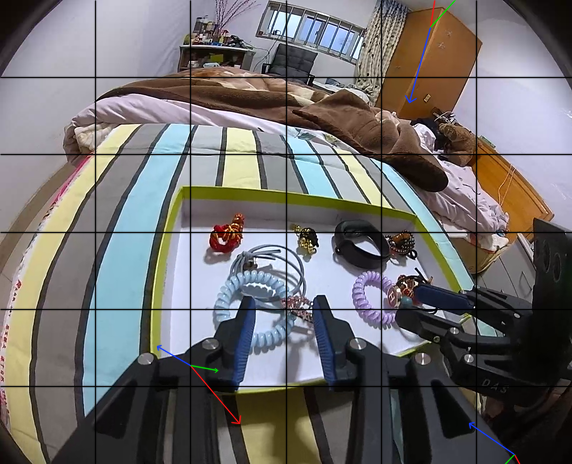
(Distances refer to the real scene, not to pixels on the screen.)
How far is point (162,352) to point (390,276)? ~21.0 cm
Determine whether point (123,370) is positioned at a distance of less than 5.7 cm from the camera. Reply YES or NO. NO.
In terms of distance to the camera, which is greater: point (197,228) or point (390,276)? Point (390,276), I'd say.
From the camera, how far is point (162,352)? I'd say 9.6 cm.
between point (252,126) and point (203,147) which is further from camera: Point (252,126) is farther.
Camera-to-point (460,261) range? Close to 27.2 cm.
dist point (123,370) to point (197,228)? 13.0 cm
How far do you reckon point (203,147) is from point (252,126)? I'd say 24.5 cm.
